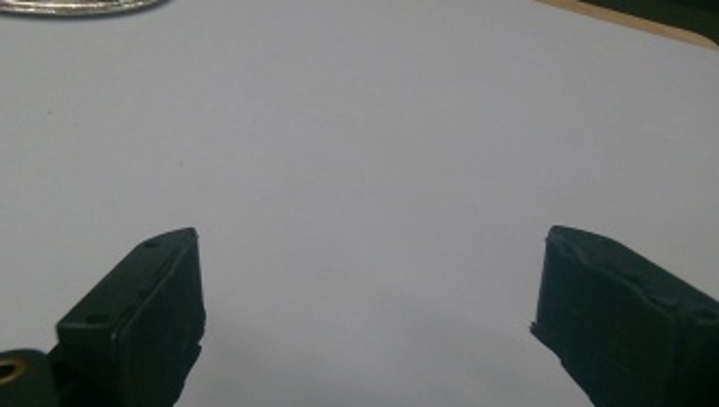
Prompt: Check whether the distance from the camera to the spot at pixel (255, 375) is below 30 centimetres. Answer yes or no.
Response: yes

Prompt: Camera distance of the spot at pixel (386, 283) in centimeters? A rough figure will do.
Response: 17 centimetres

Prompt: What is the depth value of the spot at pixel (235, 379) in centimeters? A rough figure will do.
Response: 13 centimetres

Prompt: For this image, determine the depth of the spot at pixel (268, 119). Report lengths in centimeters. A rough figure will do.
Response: 23 centimetres

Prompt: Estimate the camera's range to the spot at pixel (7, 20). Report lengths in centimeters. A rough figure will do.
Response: 26 centimetres

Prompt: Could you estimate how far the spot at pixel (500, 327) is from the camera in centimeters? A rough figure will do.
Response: 16 centimetres

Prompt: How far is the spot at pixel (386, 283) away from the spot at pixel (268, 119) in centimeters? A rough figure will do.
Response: 11 centimetres

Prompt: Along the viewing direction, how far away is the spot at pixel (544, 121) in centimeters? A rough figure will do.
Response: 27 centimetres

